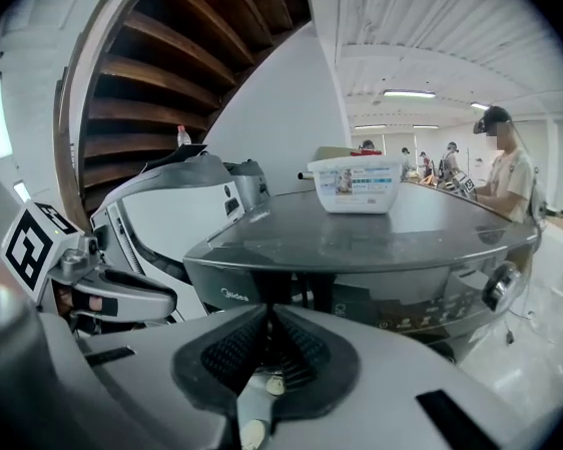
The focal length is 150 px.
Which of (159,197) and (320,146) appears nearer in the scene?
(159,197)

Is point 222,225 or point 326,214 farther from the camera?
point 222,225

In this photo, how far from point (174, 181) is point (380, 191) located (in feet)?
1.692

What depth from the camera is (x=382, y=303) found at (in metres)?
0.127

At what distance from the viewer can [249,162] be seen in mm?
1166

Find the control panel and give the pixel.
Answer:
[423,300]

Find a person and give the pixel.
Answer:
(504, 170)

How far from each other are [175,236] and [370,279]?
0.494 meters

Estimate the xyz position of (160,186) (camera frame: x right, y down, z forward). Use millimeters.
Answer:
(-354, -116, 363)

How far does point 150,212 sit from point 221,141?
140.1 centimetres

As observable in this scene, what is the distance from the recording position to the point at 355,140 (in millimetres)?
4405

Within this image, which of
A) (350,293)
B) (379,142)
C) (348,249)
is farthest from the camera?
(379,142)

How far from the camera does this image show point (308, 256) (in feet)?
0.529

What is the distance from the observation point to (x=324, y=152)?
4.378ft

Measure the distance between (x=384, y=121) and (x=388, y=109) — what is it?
0.826 meters

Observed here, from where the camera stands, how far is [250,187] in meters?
1.111

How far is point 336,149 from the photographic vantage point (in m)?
1.314

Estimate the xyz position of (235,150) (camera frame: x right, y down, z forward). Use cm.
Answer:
(-47.1, -78.5, 146.1)

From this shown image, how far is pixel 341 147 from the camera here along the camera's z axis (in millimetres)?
1304
